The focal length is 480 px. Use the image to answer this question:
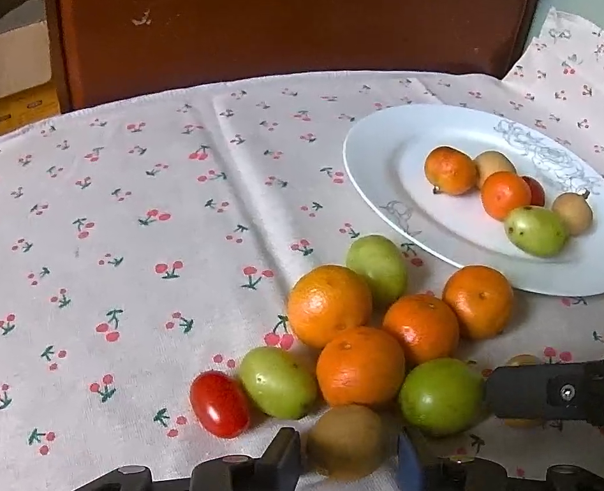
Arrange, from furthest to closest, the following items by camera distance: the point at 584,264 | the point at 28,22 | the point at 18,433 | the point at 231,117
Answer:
the point at 28,22 → the point at 231,117 → the point at 584,264 → the point at 18,433

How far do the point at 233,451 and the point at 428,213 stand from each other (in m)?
0.171

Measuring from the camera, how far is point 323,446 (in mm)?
140

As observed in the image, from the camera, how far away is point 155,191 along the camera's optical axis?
10.89 inches

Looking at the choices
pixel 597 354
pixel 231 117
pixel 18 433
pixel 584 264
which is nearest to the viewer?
pixel 18 433

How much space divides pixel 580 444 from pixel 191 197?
23.9 cm

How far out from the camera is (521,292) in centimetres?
22.8

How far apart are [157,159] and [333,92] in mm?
167

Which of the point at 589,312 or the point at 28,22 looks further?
the point at 28,22

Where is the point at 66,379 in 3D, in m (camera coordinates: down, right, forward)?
(0.052, -0.101, 0.177)

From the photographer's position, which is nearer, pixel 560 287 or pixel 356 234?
pixel 560 287

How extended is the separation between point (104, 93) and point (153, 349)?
9.97 inches

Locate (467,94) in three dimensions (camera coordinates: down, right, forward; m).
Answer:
(-0.151, 0.153, 0.424)

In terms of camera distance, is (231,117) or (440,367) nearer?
(440,367)

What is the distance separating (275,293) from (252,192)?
0.268ft

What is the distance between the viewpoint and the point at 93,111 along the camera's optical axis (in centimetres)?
34.3

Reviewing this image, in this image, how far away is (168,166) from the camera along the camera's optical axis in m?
0.296

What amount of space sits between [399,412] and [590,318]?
0.426 ft

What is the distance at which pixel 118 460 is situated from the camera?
152 millimetres

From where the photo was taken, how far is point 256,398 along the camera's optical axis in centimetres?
16.6

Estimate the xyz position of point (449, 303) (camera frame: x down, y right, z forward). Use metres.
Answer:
(0.024, 0.064, 0.199)

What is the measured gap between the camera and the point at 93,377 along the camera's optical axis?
179 millimetres

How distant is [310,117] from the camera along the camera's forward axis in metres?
0.352
